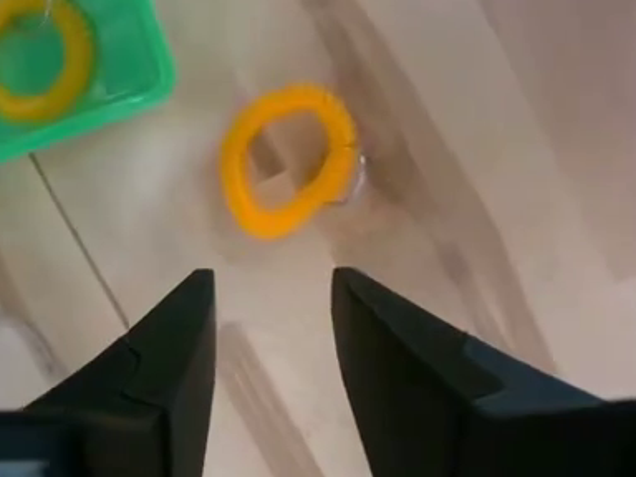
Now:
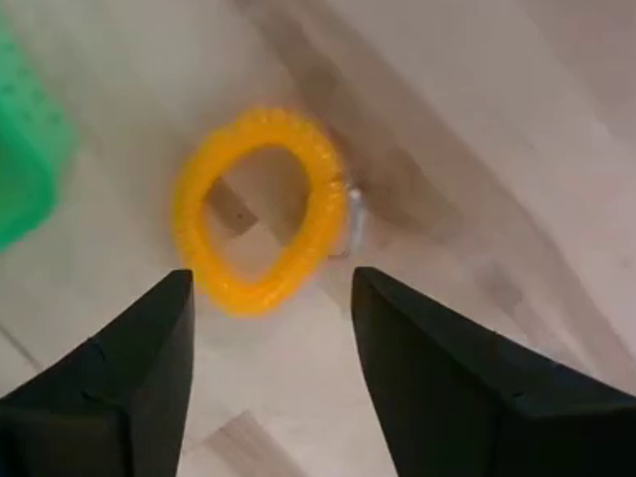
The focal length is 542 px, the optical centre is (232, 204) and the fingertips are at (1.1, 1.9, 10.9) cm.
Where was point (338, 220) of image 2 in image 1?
[345, 176]
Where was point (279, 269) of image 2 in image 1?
[290, 209]
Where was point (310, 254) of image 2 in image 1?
[316, 201]
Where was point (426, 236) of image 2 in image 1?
[407, 211]
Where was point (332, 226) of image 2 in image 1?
[339, 179]
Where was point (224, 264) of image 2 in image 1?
[252, 197]
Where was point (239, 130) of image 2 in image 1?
[286, 93]
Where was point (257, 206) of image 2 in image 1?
[286, 157]
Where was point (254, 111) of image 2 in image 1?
[300, 83]
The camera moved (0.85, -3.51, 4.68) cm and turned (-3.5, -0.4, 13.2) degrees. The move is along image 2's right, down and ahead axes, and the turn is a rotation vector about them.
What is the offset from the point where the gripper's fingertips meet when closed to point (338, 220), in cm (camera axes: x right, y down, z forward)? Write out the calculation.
Match in image 1: (345, 176)
Lens distortion: small
Corrected for the turn = (345, 176) rotated by (3.5, 0.4, -13.2) degrees = (336, 117)
Shift in y = 117 - 220 = -103 px
Pixels from centre = 117 - 204 = -87 px
Depth = (focal length * move down - pixels from centre * move ahead) / shift = (542 * (-3.51) - (-87) * 4.68) / (-103) = (-1902.42 - (-407.16)) / (-103) = -1495.26 / (-103) = 14.5 cm
Right of the camera = (x - centre x) * depth / focal length = (338 - 232) * 14.5 / 542 = 2.8 cm
Down from the camera = (y - centre y) * depth / focal length = (220 - 204) * 14.5 / 542 = 0.4 cm
From the fingertips = (right, down, depth) - fingertips = (2.8, 0.4, 14.5) - (1.1, 1.9, 10.9) = (1.7, -1.5, 3.6) cm
Between the fingers? no
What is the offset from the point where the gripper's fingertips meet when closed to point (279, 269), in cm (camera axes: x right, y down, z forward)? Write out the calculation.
Match in image 1: (290, 209)
Lens distortion: small
Corrected for the turn = (290, 209) rotated by (3.5, 0.4, -13.2) degrees = (290, 162)
Shift in y = 162 - 269 = -107 px
Pixels from centre = 162 - 204 = -42 px
Depth = (focal length * move down - pixels from centre * move ahead) / shift = (542 * (-3.51) - (-42) * 4.68) / (-107) = (-1902.42 - (-196.56)) / (-107) = -1705.86 / (-107) = 15.9 cm
Right of the camera = (x - centre x) * depth / focal length = (279 - 232) * 15.9 / 542 = 1.4 cm
Down from the camera = (y - centre y) * depth / focal length = (269 - 204) * 15.9 / 542 = 1.9 cm
From the fingertips = (right, down, depth) - fingertips = (1.4, 1.9, 15.9) - (1.1, 1.9, 10.9) = (0.3, 0.0, 5.0) cm
Between the fingers? no
